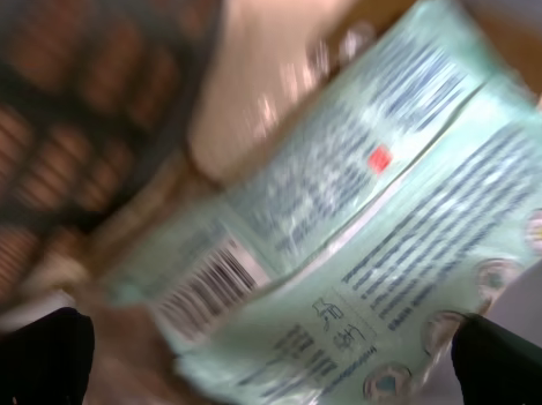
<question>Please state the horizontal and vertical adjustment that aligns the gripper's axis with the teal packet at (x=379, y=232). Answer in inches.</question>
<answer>You'd move 1.2 in right and 0.9 in up.</answer>
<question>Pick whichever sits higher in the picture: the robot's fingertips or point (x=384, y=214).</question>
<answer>Point (x=384, y=214) is higher in the picture.</answer>
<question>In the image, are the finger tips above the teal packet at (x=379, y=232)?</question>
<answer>No.</answer>
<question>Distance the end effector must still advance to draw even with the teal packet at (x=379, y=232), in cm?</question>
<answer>About 1.1 cm.</answer>
